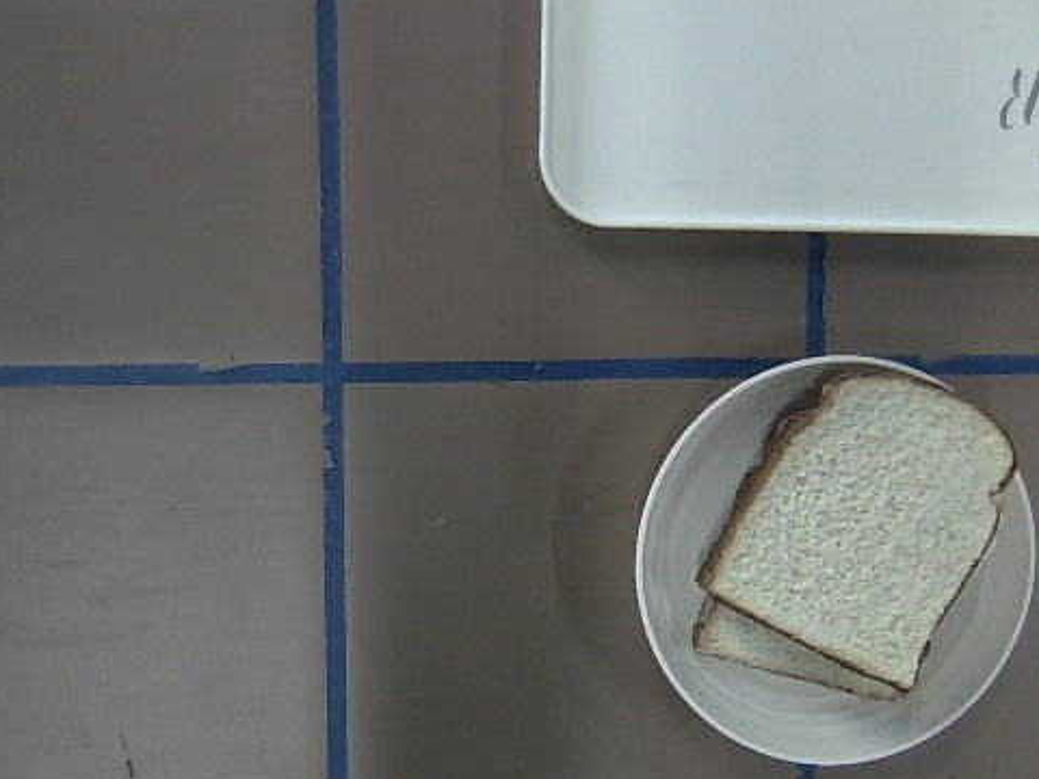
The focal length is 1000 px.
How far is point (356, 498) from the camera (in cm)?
49.0
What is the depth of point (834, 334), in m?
0.50
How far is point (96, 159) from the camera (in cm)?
47.0
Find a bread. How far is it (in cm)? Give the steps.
Pixel: (862, 522)
Opposite edges: (801, 643), (930, 383)
Apparent span = sqrt((930 - 801)^2 + (643 - 383)^2) = 290 px
Actual span ≈ 13.3 cm
Distance from the camera = focal length * actual span / apparent span = 1000 * 13.3 / 290 = 45.9 cm
